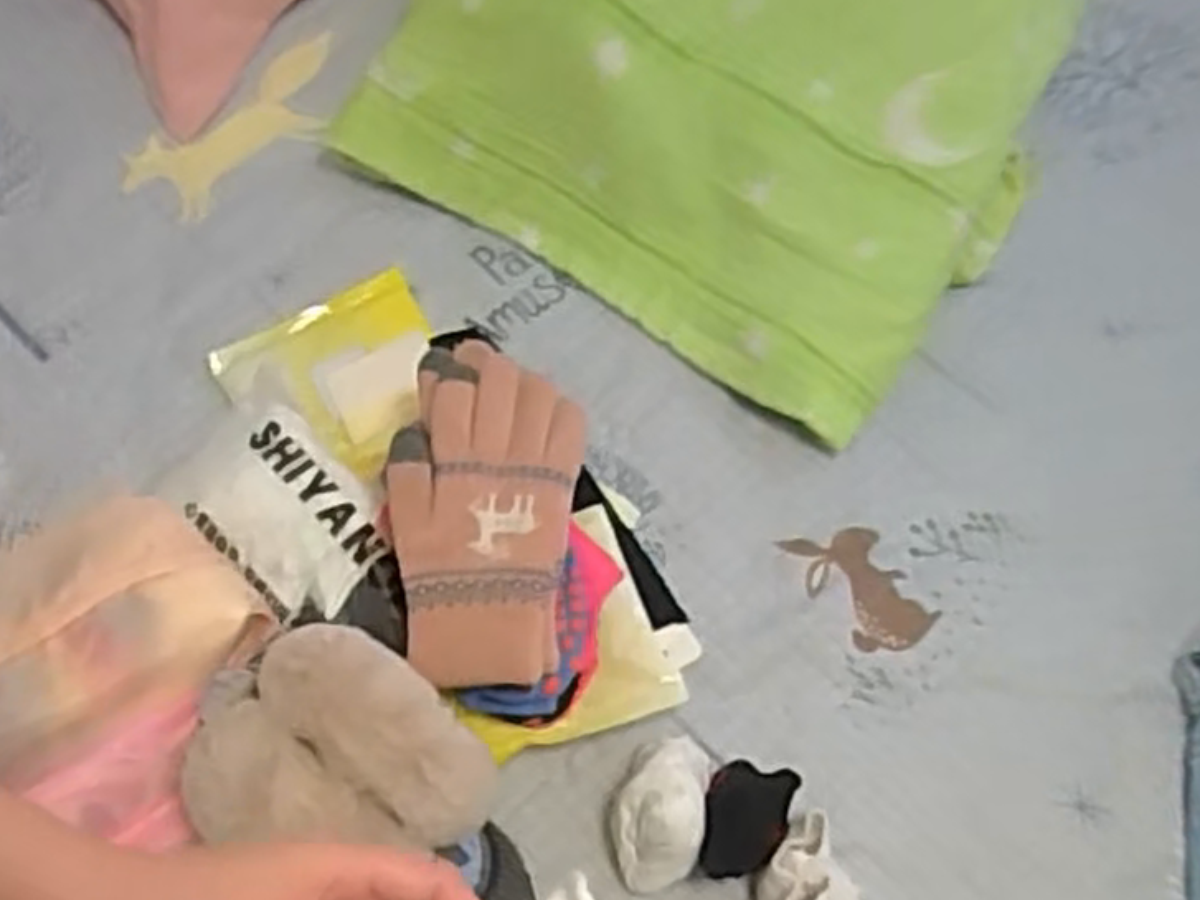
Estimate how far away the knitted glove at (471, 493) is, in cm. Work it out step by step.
Endpoints: (495, 347), (446, 692)
Actual span ≈ 19.8 cm
Span in pixels = √((495 - 446)² + (692 - 347)²) = 348 px
Focal length ≈ 1240 px
Distance from the camera = focal length · actual span / span in pixels = 1240 · 19.8 / 348 = 70.6 cm
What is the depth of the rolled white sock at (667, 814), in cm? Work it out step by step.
Endpoints: (669, 737), (645, 895)
Actual span ≈ 9.2 cm
Span in pixels = √((669 - 645)² + (895 - 737)²) = 160 px
Distance from the camera = focal length · actual span / span in pixels = 1240 · 9.2 / 160 = 71.3 cm
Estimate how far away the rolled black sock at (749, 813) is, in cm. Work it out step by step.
Endpoints: (744, 759), (720, 882)
Actual span ≈ 7.2 cm
Span in pixels = √((744 - 720)² + (882 - 759)²) = 125 px
Distance from the camera = focal length · actual span / span in pixels = 1240 · 7.2 / 125 = 71.4 cm
